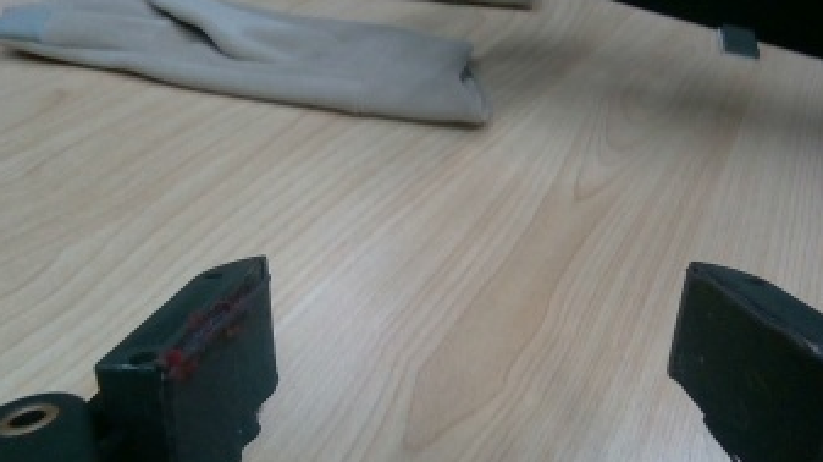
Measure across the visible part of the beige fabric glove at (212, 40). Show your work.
Physical span ≈ 22.5 cm
Edges: (38, 4), (483, 97)
Span in pixels = √((483 - 38)² + (97 - 4)²) = 455 px
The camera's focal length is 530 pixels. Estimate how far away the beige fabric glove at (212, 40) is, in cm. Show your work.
Depth = focal length × physical span / span in pixels = 530 × 22.5 / 455 = 26.2 cm
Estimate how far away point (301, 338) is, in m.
0.16
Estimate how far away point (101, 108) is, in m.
0.23
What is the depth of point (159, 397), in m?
0.06
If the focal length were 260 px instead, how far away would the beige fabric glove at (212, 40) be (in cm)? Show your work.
Depth = focal length × physical span / span in pixels = 260 × 22.5 / 455 = 12.9 cm
